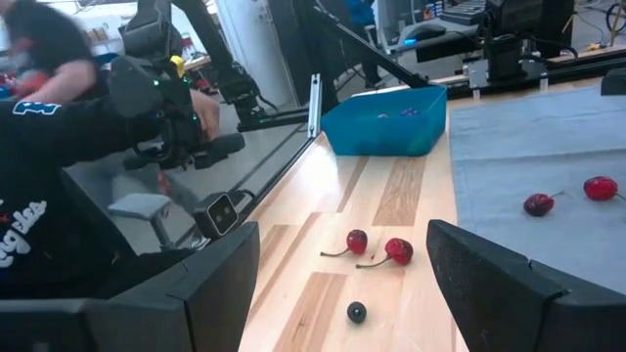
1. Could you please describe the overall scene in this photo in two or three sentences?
A wooden table holds several small dark and red fruits, with a blue container further back and a grey-blue cloth on the right. A person in a dark top sits or stands at the left near some black equipment, and the background looks like a busy workspace. Black gripper fingers are visible at the bottom of the view.
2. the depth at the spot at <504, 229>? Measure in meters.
0.294 m
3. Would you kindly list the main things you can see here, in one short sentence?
I can see red cherries, a small dark round fruit, a blue container, a grey-blue cloth, a wooden table, black equipment and people.
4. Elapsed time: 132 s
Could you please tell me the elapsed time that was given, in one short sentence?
The elapsed time given is 132 s.
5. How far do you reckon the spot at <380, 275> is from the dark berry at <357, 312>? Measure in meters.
0.048 m
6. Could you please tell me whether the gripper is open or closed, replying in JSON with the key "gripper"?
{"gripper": "open"}
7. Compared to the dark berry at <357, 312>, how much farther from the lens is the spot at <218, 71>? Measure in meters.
0.523 m
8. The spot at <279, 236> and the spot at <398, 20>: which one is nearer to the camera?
the spot at <279, 236>
